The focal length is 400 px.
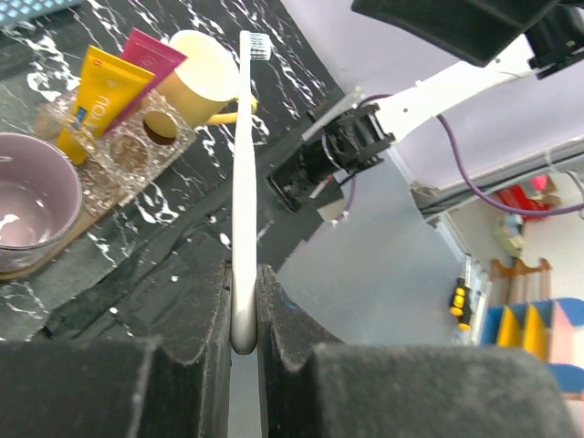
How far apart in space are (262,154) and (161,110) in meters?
0.253

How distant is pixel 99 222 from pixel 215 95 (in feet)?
0.587

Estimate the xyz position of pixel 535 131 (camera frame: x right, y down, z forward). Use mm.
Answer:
(440, -158, 764)

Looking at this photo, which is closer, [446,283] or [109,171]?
[109,171]

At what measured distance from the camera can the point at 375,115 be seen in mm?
543

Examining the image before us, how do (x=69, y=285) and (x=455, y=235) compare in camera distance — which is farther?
(x=455, y=235)

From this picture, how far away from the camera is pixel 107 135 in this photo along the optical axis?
0.317 metres

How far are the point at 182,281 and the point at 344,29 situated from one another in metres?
0.624

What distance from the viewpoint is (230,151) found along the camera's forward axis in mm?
559

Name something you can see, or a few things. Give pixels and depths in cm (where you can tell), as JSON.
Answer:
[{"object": "magenta-pink tube", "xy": [143, 64]}, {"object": "white toothbrush", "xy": [245, 173], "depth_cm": 15.3}, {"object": "yellow toothpaste tube", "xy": [103, 95], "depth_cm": 28.7}, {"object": "clear glass holder", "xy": [134, 151]}]

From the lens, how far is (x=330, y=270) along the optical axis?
0.629 m

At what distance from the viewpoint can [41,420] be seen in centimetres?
2.8

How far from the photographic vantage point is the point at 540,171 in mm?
761

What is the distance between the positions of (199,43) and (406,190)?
604 mm

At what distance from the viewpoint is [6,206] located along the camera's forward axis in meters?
0.307

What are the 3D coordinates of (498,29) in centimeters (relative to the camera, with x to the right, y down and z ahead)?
(10.0, -9.2, 20.3)

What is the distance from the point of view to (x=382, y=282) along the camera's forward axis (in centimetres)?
71.6

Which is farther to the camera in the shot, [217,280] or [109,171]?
[109,171]
